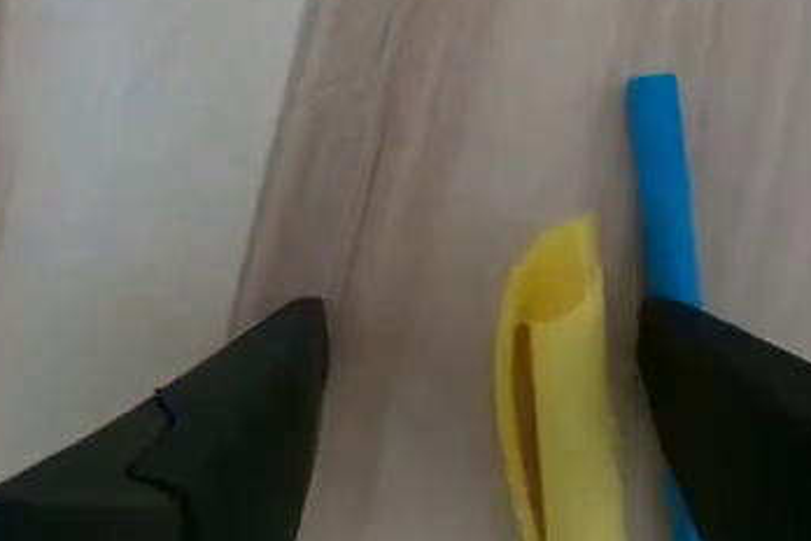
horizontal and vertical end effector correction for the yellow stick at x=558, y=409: Right: 1 cm, then down: 1 cm.
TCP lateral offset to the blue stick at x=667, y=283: Right: 3 cm.
